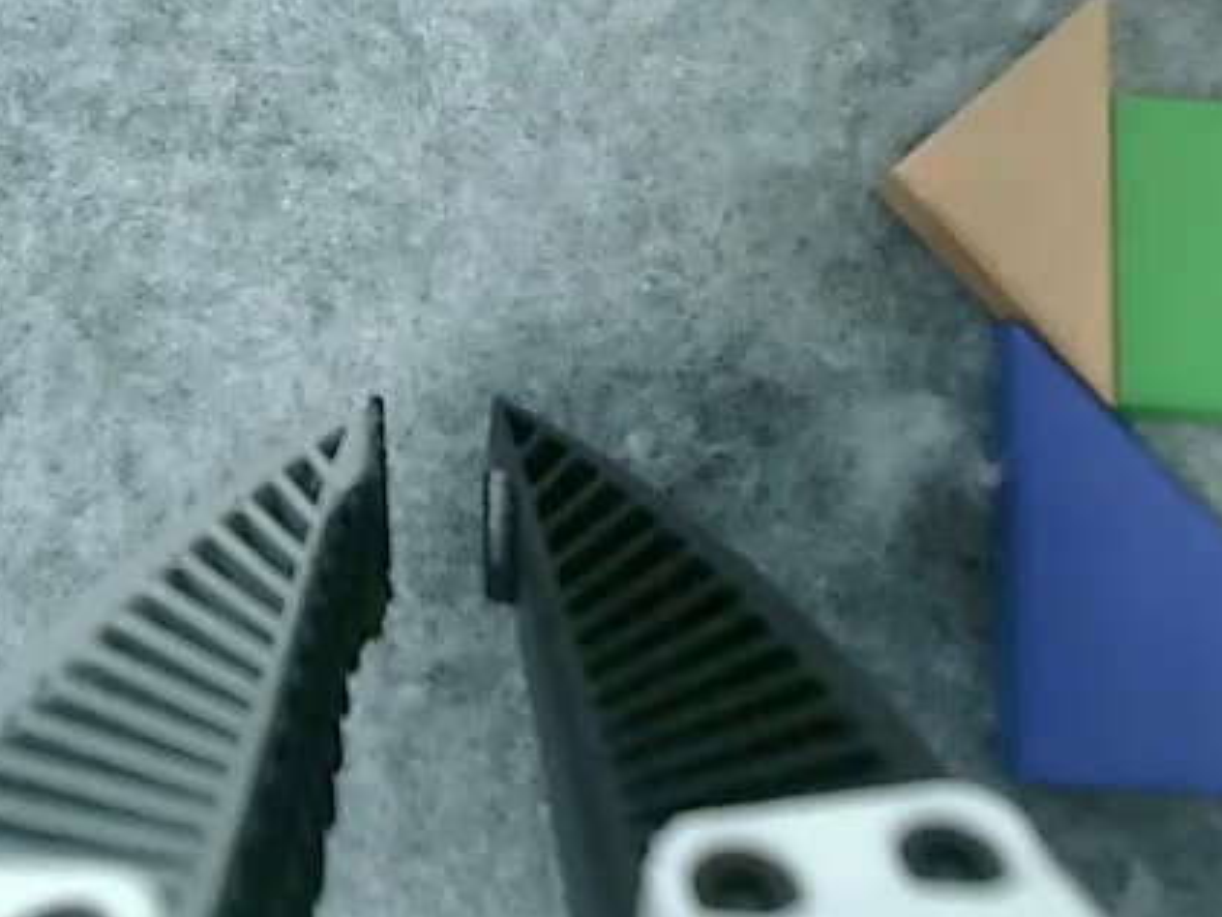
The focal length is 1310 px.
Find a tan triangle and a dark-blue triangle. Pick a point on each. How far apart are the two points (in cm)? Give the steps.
Tan triangle: pixel (1005, 187), depth ≈ 14.6 cm
Dark-blue triangle: pixel (1165, 665), depth ≈ 13.5 cm
Difference in the image plane ≈ 5.1 cm
Depth difference = 14.6 − 13.5 = 1.1 cm
Straight-line distance = √(difference in the image plane² + depth difference²) = √(5.1² + 1.1²) = 5.2 cm
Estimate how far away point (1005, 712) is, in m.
0.138
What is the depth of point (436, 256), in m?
0.156
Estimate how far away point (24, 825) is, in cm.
7.9
